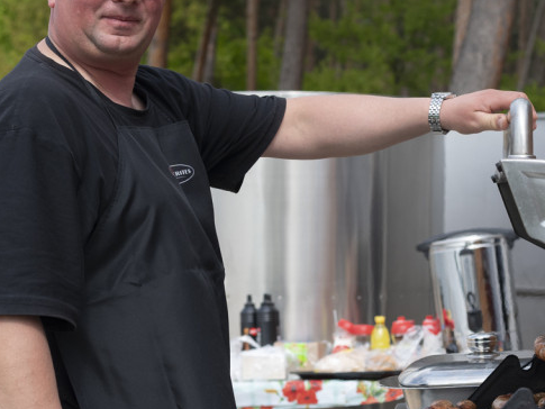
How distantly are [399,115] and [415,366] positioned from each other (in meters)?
0.59

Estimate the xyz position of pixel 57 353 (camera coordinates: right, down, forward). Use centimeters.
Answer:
(-39, 28, 196)

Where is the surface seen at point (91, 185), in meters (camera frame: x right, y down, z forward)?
(-0.33, -0.03, 1.93)

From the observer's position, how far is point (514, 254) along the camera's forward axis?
6.07m

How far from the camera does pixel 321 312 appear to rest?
5.38 metres

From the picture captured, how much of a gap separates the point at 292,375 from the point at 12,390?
283 centimetres

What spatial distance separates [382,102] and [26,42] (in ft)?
64.2

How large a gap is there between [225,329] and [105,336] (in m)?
0.31

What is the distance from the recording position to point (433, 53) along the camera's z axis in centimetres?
2138

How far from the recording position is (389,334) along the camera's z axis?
5.08 meters

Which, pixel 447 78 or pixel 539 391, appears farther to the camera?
pixel 447 78

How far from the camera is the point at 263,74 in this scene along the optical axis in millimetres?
23236

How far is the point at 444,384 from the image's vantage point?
2249 mm

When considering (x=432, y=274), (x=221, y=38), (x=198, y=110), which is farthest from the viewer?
(x=221, y=38)

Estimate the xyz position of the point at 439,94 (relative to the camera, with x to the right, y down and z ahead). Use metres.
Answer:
(0.39, -0.25, 2.38)

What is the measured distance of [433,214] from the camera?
19.6ft

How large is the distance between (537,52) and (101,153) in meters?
25.5

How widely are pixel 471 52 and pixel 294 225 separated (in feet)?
13.2

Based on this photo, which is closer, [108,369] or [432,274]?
[108,369]

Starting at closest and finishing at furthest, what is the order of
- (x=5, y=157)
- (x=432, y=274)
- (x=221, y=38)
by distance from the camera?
(x=5, y=157), (x=432, y=274), (x=221, y=38)

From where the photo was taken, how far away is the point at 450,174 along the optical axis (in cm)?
596

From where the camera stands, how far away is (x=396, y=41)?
66.8 ft

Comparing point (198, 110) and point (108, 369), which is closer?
point (108, 369)
